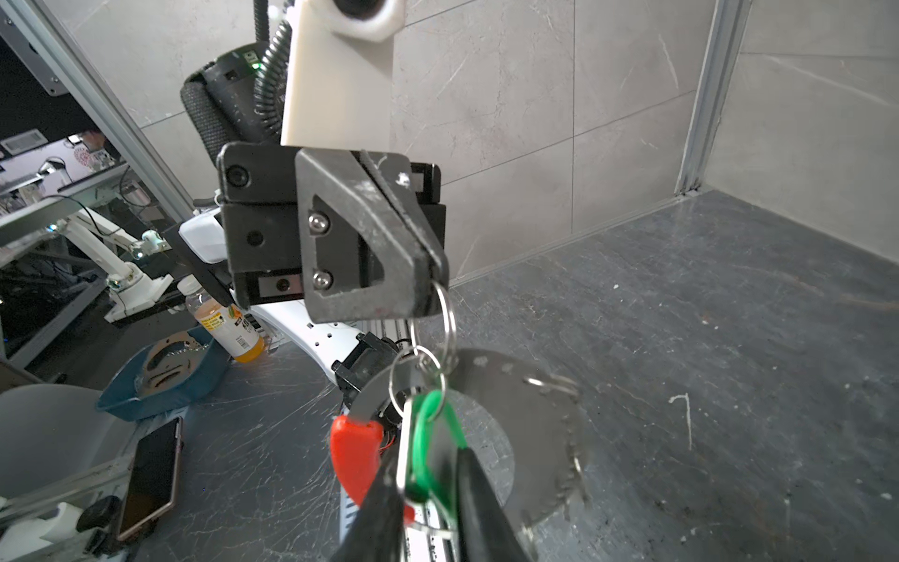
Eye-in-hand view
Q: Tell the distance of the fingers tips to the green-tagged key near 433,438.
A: Looks like 1.6 centimeters.
